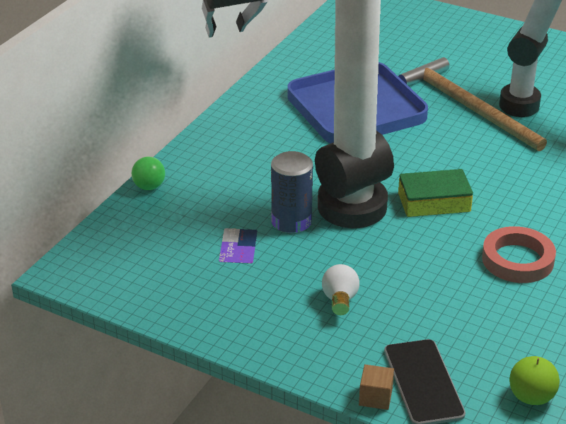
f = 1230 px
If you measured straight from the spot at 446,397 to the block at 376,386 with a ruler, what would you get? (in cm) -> 10cm
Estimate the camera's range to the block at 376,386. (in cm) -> 166cm
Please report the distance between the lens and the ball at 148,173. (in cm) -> 205cm
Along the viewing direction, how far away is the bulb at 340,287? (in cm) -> 182cm
